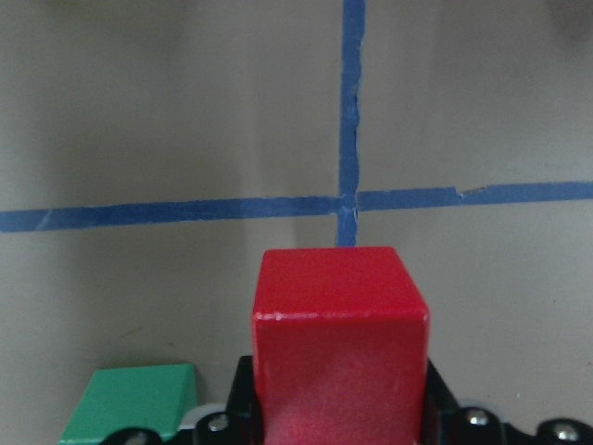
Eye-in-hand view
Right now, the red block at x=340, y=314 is 56 millimetres from the gripper tips.
